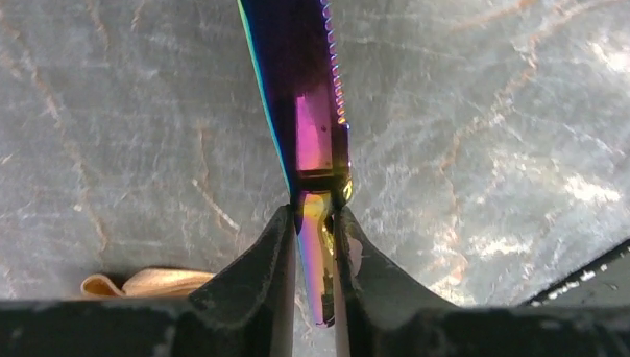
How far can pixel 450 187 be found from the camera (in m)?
0.165

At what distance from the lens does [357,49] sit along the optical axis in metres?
0.123

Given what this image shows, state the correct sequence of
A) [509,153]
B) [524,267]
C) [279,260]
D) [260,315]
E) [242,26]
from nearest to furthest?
[260,315]
[279,260]
[242,26]
[509,153]
[524,267]

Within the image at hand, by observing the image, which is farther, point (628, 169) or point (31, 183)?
point (31, 183)

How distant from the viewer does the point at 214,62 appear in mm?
129

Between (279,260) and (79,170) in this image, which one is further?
(79,170)

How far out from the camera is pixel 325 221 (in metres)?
0.135

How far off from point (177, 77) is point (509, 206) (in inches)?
5.02

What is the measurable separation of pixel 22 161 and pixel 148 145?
52mm

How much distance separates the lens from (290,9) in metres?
0.101

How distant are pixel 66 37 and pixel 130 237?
0.101 metres

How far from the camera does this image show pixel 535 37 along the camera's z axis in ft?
0.385

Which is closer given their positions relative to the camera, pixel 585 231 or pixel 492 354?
pixel 492 354

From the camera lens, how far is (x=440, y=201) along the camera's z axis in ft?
0.561

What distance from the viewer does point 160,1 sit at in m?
0.116

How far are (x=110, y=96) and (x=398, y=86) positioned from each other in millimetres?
90

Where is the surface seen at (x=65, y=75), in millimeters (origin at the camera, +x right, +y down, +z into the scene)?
(-76, -31, 136)

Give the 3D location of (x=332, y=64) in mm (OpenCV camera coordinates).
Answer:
(4, -28, 109)

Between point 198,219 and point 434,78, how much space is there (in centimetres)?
11.2

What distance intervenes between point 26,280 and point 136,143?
13.7cm

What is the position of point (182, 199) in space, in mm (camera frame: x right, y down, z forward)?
(-53, 8, 179)

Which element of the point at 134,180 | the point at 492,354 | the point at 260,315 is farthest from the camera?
the point at 134,180

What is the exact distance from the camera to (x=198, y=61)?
0.129 meters
